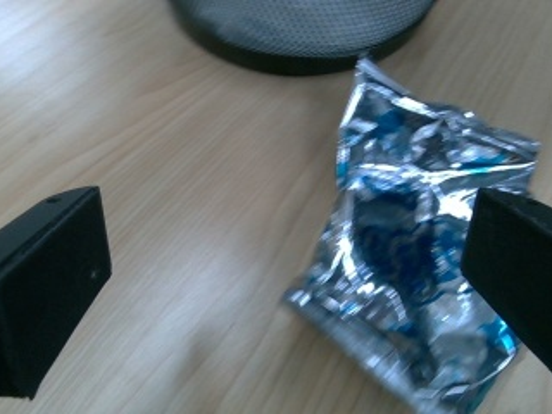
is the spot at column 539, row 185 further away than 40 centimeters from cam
no
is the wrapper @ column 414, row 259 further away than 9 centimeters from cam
yes
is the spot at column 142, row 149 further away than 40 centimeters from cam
no
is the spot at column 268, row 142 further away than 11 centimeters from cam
yes
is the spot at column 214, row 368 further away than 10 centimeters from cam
yes
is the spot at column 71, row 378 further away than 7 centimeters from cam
yes
